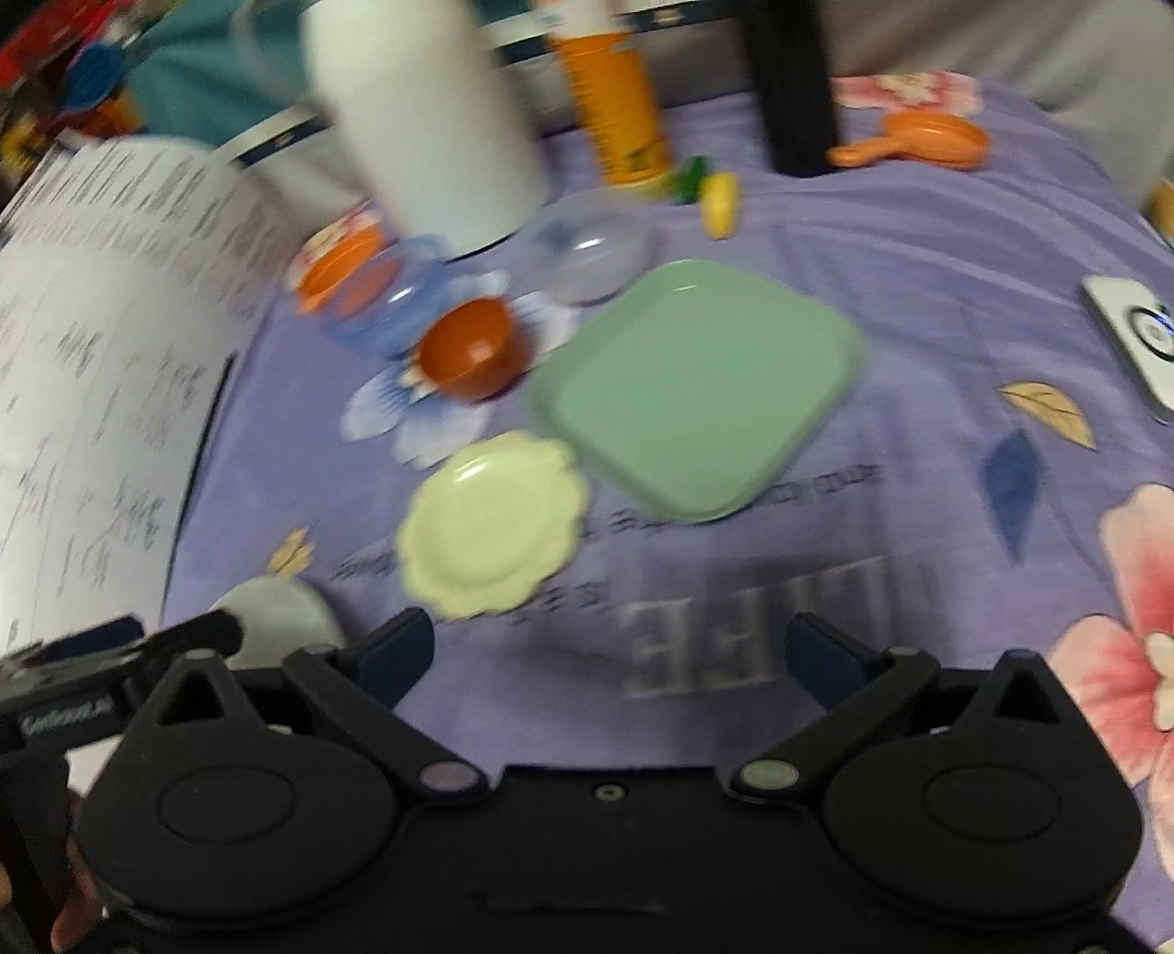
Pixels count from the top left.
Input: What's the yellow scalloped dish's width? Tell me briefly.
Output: It's about 104 millimetres across.
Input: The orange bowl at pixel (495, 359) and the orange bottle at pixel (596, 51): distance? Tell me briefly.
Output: 218 millimetres
